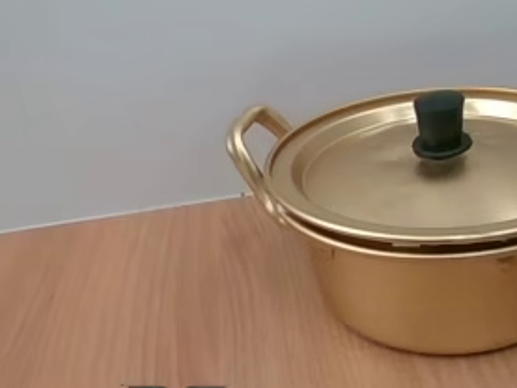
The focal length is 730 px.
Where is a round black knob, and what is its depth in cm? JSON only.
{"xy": [439, 138], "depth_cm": 33.2}
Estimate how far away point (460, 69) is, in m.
0.467
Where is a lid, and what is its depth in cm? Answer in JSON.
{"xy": [469, 163], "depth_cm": 32.9}
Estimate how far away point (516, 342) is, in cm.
32.8
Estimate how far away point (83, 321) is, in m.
0.404
